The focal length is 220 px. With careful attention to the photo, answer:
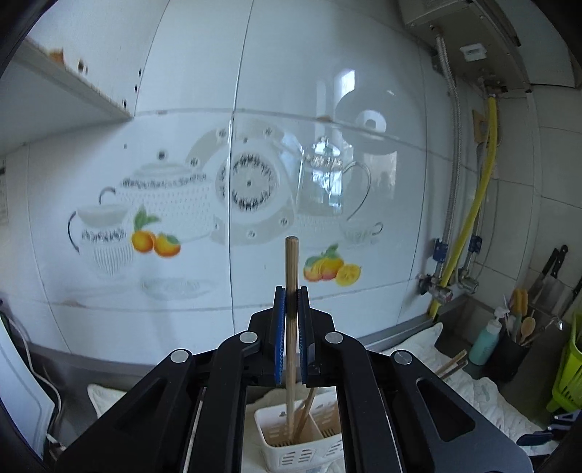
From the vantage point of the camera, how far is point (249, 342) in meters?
0.076

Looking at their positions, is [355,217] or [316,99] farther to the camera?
[355,217]

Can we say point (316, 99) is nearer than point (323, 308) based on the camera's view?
Yes

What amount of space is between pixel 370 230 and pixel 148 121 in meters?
0.338

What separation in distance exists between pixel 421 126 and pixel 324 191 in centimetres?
23.6

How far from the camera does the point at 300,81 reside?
239 millimetres

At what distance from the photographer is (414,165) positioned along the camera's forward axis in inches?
13.08

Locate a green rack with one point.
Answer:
(567, 368)

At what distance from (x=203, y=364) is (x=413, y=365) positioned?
78 mm

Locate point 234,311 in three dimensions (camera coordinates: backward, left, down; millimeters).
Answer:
(-288, 81, 105)

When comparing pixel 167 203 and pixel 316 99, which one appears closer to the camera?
pixel 167 203

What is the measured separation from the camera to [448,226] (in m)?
0.348

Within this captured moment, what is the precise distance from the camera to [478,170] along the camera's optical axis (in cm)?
40.7

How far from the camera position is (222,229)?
0.257m

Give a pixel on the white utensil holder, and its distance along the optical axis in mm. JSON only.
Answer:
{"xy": [269, 418], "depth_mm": 200}

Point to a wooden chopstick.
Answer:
(291, 277)

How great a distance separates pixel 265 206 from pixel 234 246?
6.2cm

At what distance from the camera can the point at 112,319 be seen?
0.746 ft

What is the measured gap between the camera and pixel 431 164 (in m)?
0.347

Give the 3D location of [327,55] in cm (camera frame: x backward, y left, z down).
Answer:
(-23.9, -4.8, -25.4)
